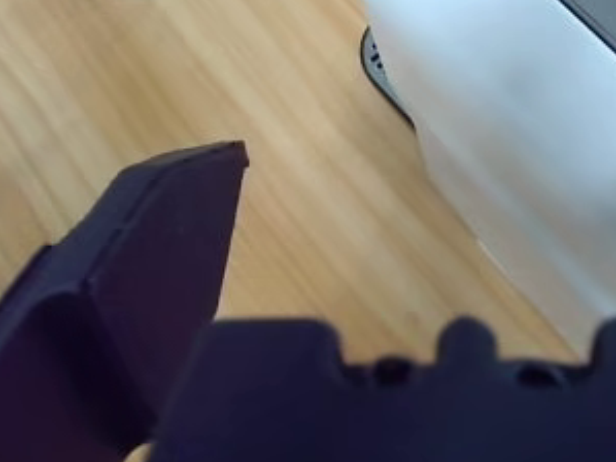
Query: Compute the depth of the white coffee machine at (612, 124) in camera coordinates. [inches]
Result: 5.3 in.
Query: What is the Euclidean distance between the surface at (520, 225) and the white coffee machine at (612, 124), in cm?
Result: 8.2 cm.
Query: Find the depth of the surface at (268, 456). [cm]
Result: 5.2 cm.
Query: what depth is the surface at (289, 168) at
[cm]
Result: 37.9 cm.
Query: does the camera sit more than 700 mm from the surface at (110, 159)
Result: No.
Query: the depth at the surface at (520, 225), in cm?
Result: 21.4 cm.
